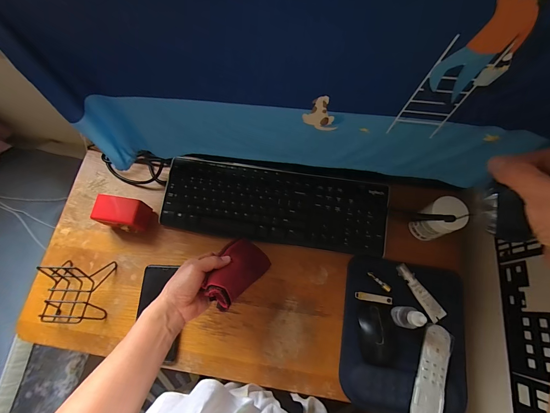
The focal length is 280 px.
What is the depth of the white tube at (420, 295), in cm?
49.6
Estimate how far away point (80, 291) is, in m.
0.452
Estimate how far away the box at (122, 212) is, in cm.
52.4
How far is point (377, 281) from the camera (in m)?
0.499
